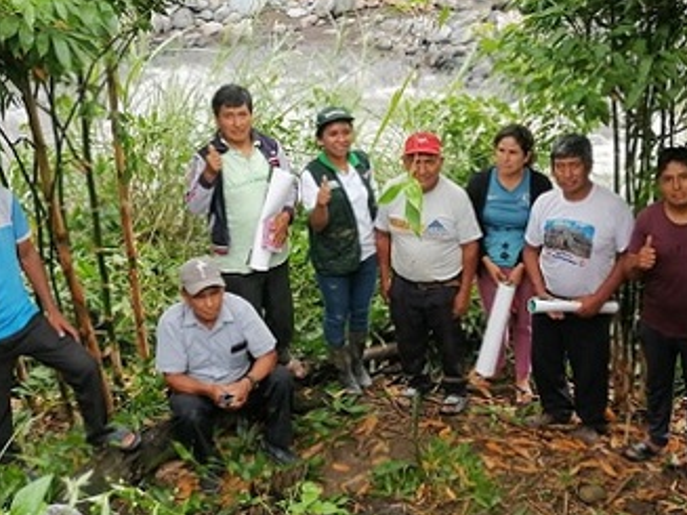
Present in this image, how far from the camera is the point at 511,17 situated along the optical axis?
12.5 metres

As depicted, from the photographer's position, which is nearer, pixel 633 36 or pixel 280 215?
pixel 633 36

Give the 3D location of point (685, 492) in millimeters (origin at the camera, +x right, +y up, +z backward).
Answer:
(1406, -966, -4018)

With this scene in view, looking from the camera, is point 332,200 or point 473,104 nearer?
point 332,200

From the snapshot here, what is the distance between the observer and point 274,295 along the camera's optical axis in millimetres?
4634

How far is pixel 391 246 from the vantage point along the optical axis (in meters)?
4.55

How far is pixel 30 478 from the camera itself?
4.11 m

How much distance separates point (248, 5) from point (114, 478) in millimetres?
10778

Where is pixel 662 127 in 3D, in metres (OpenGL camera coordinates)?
(1.31, 0.53, -3.98)

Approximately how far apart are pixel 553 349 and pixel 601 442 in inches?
18.2

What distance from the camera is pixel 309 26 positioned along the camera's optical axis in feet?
44.2

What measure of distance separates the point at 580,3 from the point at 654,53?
0.40 metres

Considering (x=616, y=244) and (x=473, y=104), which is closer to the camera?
(x=616, y=244)

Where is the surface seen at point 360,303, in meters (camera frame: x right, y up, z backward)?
(0.08, -0.22, -4.80)

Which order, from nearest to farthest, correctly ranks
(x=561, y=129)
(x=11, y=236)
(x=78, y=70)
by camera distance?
(x=78, y=70)
(x=11, y=236)
(x=561, y=129)

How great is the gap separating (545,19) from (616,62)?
445 mm

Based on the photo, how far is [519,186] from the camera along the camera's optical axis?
174 inches

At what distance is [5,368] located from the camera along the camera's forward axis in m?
4.03

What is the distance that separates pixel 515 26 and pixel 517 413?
5.97ft

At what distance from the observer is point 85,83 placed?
12.8 ft

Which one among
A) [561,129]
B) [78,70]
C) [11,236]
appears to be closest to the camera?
[78,70]

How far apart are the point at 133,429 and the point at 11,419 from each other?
1.68 feet

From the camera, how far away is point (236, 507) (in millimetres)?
3861
